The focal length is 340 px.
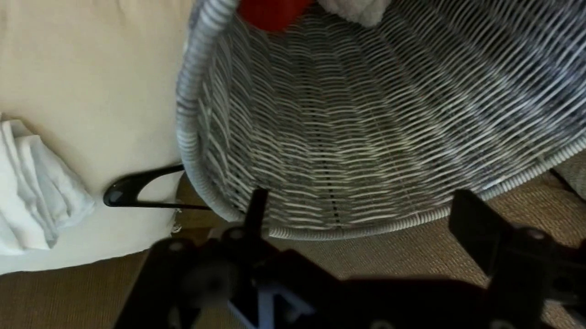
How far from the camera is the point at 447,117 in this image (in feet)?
1.029

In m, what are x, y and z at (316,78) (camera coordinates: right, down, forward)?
(0.023, -0.096, 0.367)

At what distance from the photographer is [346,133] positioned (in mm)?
335

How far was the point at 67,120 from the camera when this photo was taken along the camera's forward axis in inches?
10.50

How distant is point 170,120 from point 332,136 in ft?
0.537

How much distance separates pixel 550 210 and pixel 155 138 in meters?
0.387

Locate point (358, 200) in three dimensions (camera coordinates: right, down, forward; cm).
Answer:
(5.7, 3.1, 30.3)

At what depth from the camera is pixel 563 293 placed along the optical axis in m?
0.113

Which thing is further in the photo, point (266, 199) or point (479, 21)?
point (479, 21)

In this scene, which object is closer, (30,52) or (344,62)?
(30,52)

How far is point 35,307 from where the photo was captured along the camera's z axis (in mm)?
578

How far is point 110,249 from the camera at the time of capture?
0.473 m

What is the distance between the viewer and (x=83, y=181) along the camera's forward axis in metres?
0.305

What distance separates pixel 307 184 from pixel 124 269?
1.744ft

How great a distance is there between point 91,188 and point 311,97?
0.233 m

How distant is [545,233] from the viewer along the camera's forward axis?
4.51 inches

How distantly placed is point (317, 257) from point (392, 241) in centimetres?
12.8

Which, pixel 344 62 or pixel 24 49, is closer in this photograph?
pixel 24 49

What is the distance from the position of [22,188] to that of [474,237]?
282 mm

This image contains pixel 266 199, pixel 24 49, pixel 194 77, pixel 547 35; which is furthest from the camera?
pixel 547 35

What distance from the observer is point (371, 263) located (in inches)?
15.67

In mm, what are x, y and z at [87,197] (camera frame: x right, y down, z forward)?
(-189, 29, 306)

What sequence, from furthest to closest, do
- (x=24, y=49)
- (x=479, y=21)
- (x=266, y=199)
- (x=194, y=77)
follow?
(x=479, y=21)
(x=24, y=49)
(x=266, y=199)
(x=194, y=77)
